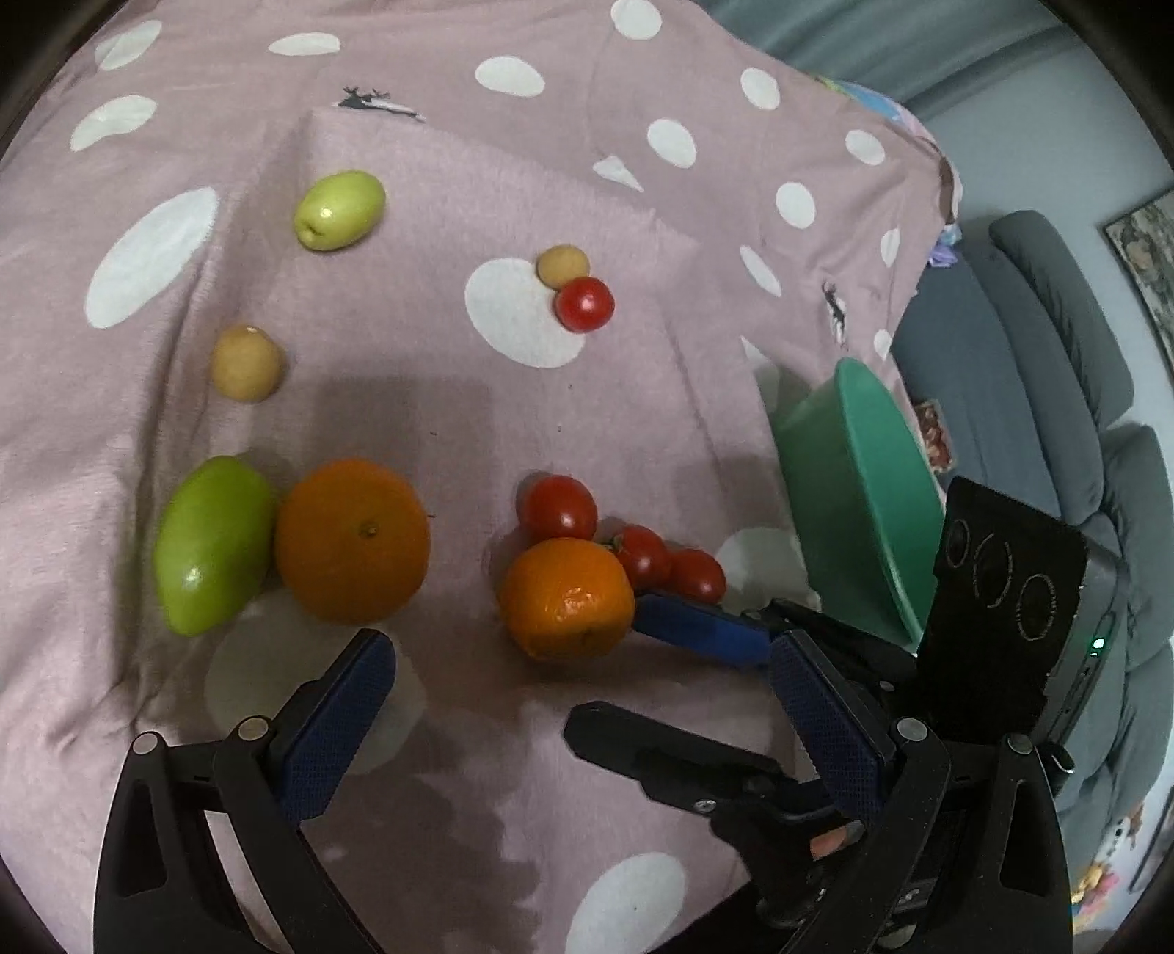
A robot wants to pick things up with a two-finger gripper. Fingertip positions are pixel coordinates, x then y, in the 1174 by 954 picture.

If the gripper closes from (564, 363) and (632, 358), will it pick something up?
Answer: No

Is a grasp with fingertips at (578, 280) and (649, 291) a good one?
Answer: No

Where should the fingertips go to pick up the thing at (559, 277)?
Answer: [[506, 271], [622, 310]]

